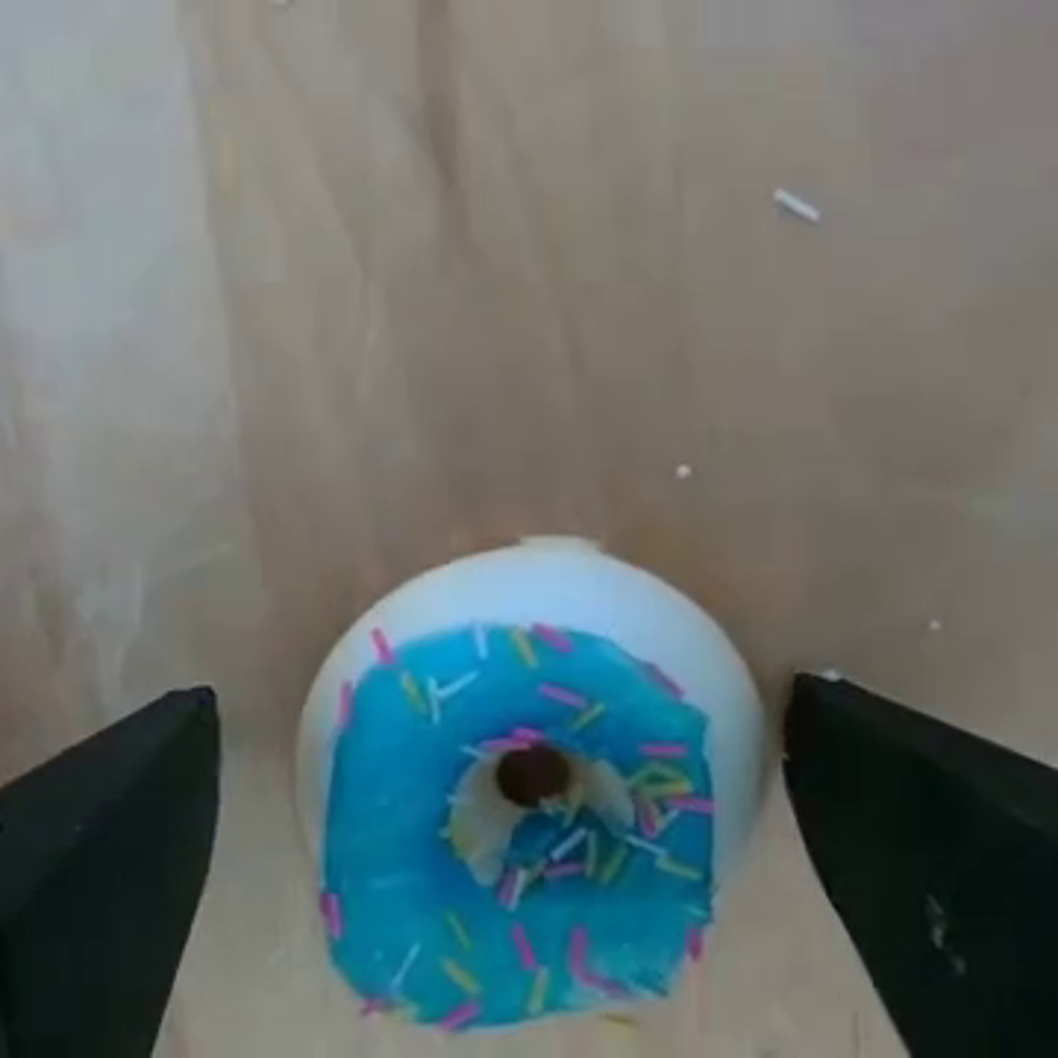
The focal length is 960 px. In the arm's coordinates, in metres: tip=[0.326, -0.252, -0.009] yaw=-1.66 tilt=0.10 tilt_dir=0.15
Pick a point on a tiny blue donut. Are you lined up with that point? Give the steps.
Tiny blue donut: pixel (527, 794)
Spot straight below the gripper: (498, 705)
Offset right in the image: about 0.001 m
Offset up in the image: about -0.001 m
Image right, in the arm's axes = (cos(yaw), sin(yaw)) = (cos(-1.66), sin(-1.66)) = (-0.089, -0.996)
Image up, in the arm's axes = (-sin(yaw), cos(yaw)) = (0.996, -0.089)
Move = offset right * image right + offset up * image up = 0.001 * (-0.089, -0.996) + (-0.001) * (0.996, -0.089) = (-0.001, -0.001) m
Goal = tip + move = (0.326, -0.252) + (-0.001, -0.001) = (0.325, -0.253) m
Length of the move = sqrt((-0.001)^2 + (-0.001)^2) = 0.001 m
Lined up (within 0.02 m)? 0.001 < 0.02, so yes
